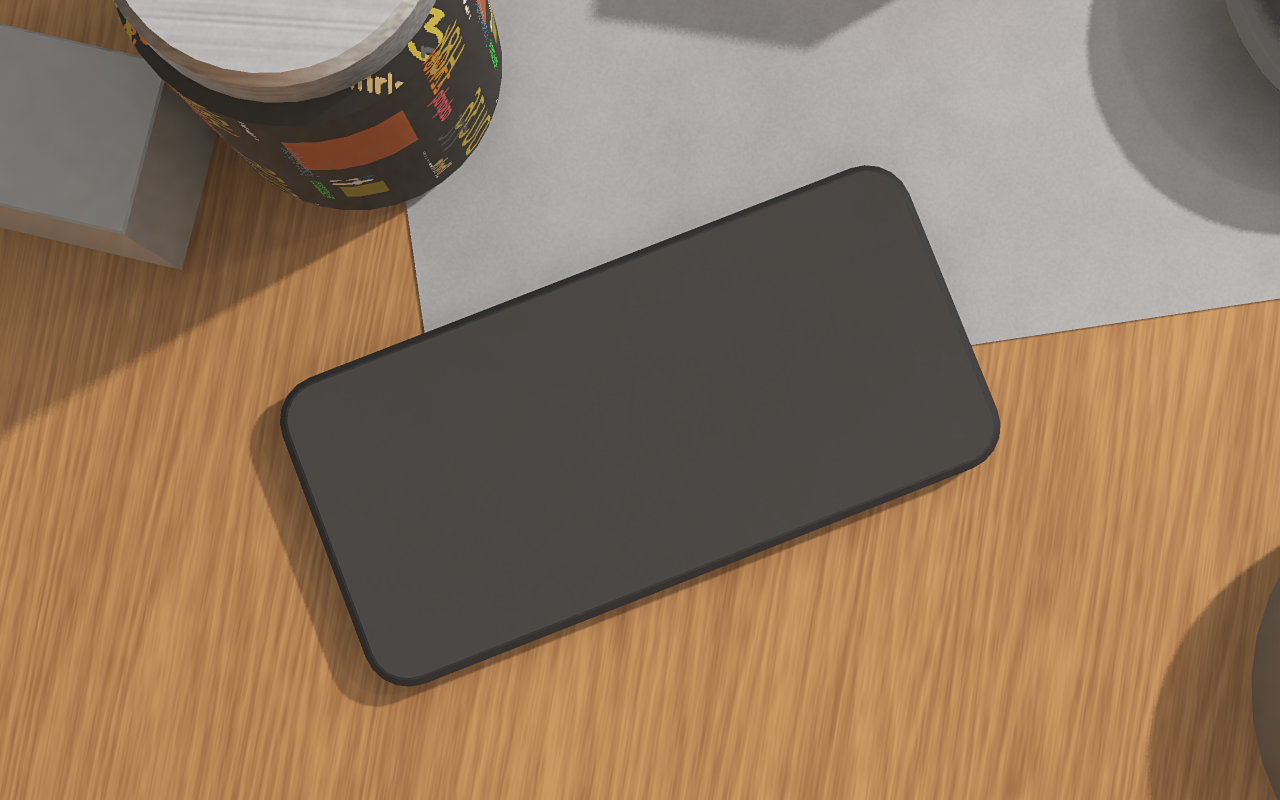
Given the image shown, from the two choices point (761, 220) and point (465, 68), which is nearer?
point (465, 68)

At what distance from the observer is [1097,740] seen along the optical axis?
1.369ft

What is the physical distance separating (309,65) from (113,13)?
135 millimetres

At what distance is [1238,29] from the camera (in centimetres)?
40.6

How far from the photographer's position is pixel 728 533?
0.412m

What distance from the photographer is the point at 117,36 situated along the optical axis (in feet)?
1.413

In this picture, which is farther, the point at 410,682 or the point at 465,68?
the point at 410,682

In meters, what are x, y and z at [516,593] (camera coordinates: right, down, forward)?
(-0.028, 0.043, 0.411)

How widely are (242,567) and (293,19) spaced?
14.9 centimetres

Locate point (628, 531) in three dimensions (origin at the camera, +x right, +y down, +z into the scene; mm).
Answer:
(-3, 29, 412)

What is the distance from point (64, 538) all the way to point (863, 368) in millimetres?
186

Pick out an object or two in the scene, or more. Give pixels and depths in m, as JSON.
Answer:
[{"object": "phone", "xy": [638, 425], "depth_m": 0.414}]

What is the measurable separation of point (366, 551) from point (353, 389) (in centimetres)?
3.6

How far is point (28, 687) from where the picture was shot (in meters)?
0.418

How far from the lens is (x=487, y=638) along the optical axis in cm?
41.0

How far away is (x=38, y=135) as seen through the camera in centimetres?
37.9

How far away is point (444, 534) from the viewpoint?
41.2 cm

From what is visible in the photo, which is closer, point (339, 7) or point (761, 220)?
point (339, 7)
